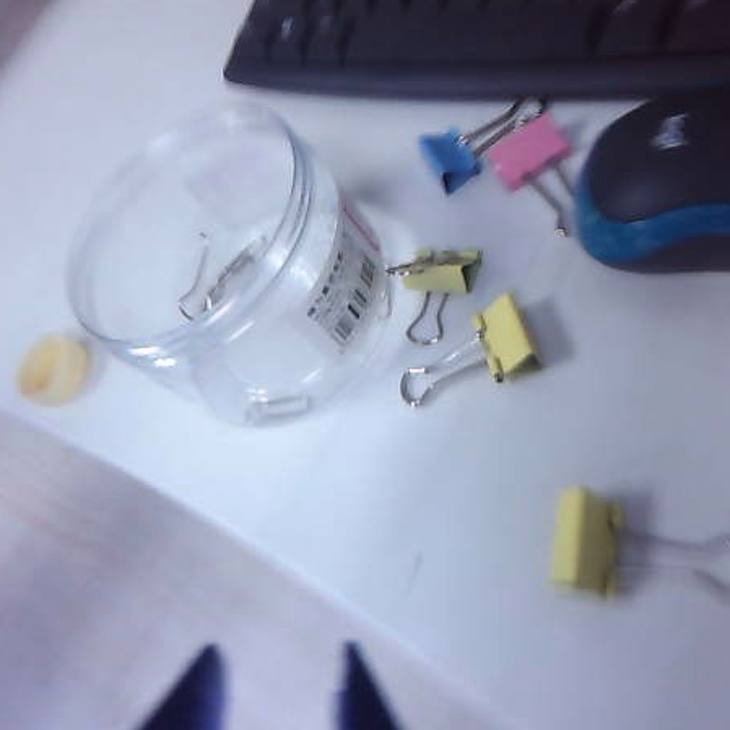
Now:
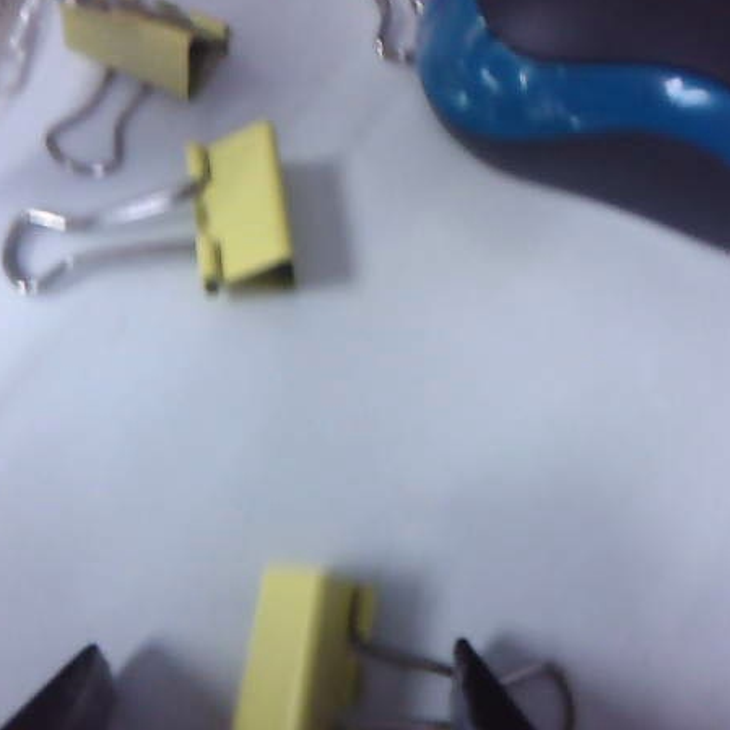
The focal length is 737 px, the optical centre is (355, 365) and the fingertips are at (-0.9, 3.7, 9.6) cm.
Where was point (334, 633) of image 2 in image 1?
[597, 521]
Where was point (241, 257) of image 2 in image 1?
[509, 360]
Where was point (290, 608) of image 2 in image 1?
[568, 507]
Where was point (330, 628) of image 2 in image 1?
[593, 517]
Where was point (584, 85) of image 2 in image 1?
[657, 225]
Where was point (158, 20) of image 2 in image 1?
[446, 263]
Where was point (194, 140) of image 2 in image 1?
[475, 312]
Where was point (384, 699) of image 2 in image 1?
[636, 557]
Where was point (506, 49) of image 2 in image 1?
[613, 220]
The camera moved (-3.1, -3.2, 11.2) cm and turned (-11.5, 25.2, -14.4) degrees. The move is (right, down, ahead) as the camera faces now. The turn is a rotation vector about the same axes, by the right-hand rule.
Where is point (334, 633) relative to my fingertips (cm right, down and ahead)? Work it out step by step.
In image 1: (597, 521)
Lens distortion: small
Without the rotation = (597, 521) rotated by (11.5, -25.2, 14.4) degrees = (239, 379)
Disparity in y = 379 - 633 = -254 px
Pixels from centre = 379 - 365 = 14 px
Depth = (focal length · move down - pixels from centre · move ahead) / disparity = (737 · (-3.2) - 14 · 11.2) / (-254) = (-2358.4 - 156.8) / (-254) = -2515.2 / (-254) = 9.9 cm
Right of the camera = (x - centre x) · depth / focal length = (334 - 355) · 9.9 / 737 = -0.3 cm
Down from the camera = (y - centre y) · depth / focal length = (633 - 365) · 9.9 / 737 = 3.6 cm
Offset = (right, down, depth) - fingertips = (-0.3, 3.6, 9.9) - (-0.9, 3.7, 9.6) = (0.6, -0.1, 0.3) cm
Would closing now pinch that exact spot? yes
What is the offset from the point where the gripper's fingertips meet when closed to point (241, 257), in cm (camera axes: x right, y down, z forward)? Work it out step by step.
In image 1: (509, 360)
Lens distortion: small
Without the rotation = (509, 360) rotated by (11.5, -25.2, 14.4) degrees = (197, 206)
Disparity in y = 206 - 257 = -51 px
Pixels from centre = 206 - 365 = -159 px
Depth = (focal length · move down - pixels from centre · move ahead) / disparity = (737 · (-3.2) - (-159) · 11.2) / (-51) = (-2358.4 - (-1780.8)) / (-51) = -577.6 / (-51) = 11.3 cm
Right of the camera = (x - centre x) · depth / focal length = (241 - 355) · 11.3 / 737 = -1.7 cm
Down from the camera = (y - centre y) · depth / focal length = (257 - 365) · 11.3 / 737 = -1.7 cm
Offset = (right, down, depth) - fingertips = (-1.7, -1.7, 11.3) - (-0.9, 3.7, 9.6) = (-0.8, -5.4, 1.7) cm
Would closing now pinch that exact spot? no
